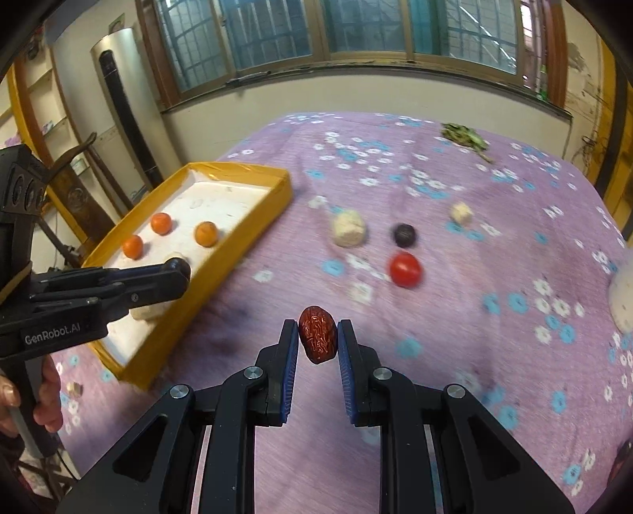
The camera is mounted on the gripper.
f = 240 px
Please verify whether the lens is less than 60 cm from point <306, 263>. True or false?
True

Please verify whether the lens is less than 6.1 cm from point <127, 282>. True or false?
False

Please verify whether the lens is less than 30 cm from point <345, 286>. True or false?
True

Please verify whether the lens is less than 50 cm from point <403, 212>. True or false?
True

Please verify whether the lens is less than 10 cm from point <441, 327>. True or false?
False

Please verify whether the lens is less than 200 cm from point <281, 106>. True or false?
True

